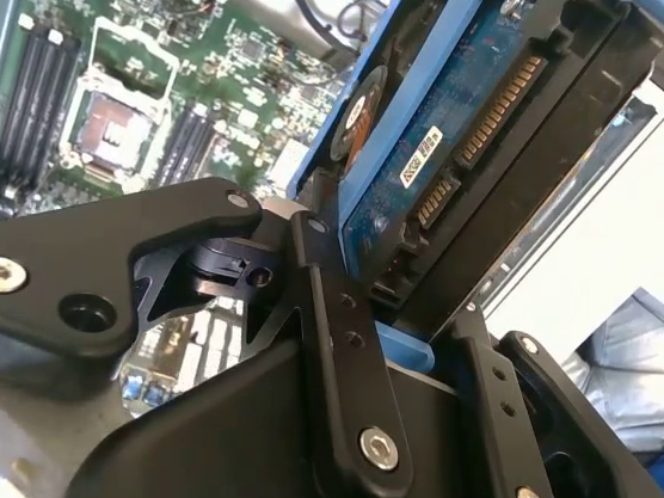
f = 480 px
Distance from camera: which is greater, pixel x=20, y=299 or pixel x=388, y=92?
pixel x=388, y=92
Which is nearer in depth, pixel x=173, y=243 or pixel x=403, y=176?
pixel x=173, y=243
Estimate the depth separation of pixel x=198, y=343 relative to pixel x=364, y=229. (in cm)
36.4 centimetres
What is the true 3D distance from pixel x=198, y=343 to pixel x=20, y=299? (in cm)
44.1 centimetres
What depth would a depth sensor at the camera report for pixel x=11, y=86? (in cm)
40.0 centimetres
